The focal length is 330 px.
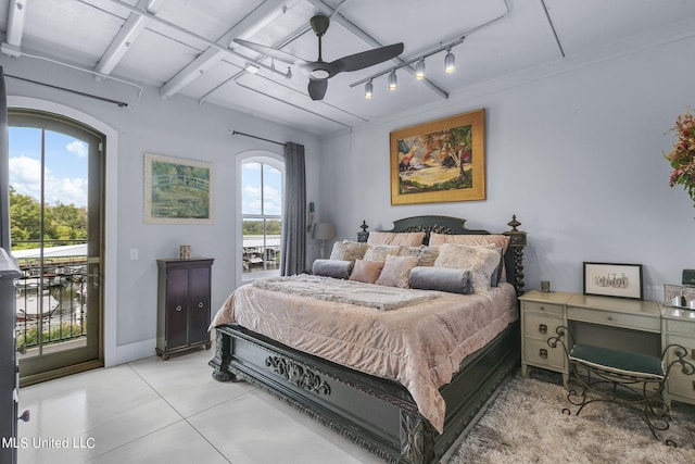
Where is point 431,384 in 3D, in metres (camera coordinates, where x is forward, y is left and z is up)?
(1.87, -0.47, -0.85)

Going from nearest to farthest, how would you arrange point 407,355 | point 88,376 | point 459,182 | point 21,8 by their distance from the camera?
point 407,355 → point 21,8 → point 88,376 → point 459,182

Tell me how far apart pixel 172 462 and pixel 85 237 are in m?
2.61

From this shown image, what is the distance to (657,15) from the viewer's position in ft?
8.68

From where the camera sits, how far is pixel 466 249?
332 cm

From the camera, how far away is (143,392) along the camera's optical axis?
2891 millimetres

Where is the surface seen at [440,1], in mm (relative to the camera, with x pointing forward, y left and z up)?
(2443, -681, 1690)

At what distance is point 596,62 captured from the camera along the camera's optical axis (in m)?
3.16

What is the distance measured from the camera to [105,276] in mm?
3500

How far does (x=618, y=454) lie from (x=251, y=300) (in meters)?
2.80

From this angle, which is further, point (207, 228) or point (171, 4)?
point (207, 228)

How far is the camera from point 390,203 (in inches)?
190

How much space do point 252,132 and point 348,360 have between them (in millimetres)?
3725

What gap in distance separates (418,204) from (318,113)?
1923 millimetres

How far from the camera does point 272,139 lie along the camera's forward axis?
5.02 metres

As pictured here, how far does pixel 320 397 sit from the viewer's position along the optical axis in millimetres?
2395

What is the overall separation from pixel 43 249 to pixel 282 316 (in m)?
2.55

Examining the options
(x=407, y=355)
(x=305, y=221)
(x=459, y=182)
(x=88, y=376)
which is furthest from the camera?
(x=305, y=221)

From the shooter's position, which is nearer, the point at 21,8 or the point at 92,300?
the point at 21,8

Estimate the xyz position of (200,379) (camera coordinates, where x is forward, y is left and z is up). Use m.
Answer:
(3.15, 1.39, -1.40)

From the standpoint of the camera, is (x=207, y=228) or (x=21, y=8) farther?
(x=207, y=228)

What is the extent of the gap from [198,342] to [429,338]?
2.98 metres

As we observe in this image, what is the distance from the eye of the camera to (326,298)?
2.62m
